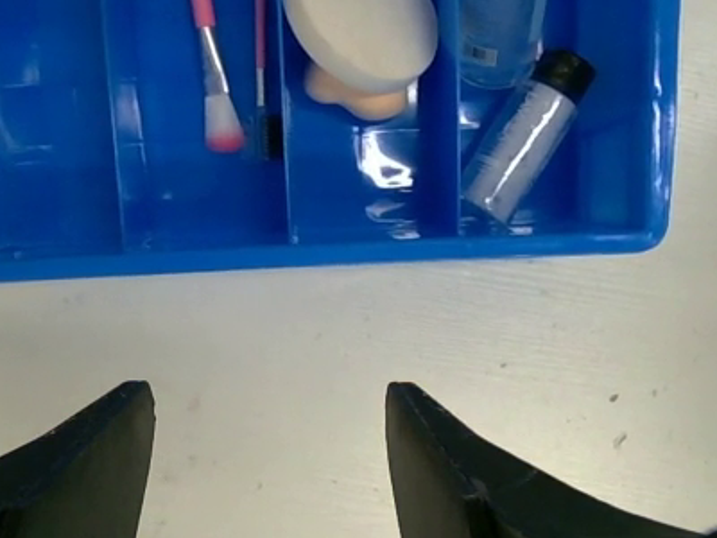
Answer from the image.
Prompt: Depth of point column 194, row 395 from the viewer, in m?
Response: 0.410 m.

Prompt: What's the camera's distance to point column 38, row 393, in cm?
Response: 40.2 cm.

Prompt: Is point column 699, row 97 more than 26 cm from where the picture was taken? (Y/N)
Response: Y.

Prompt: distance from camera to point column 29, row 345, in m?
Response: 0.399 m.

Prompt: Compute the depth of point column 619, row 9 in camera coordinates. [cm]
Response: 35.3 cm.

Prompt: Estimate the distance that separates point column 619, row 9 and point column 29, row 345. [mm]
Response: 363 mm.

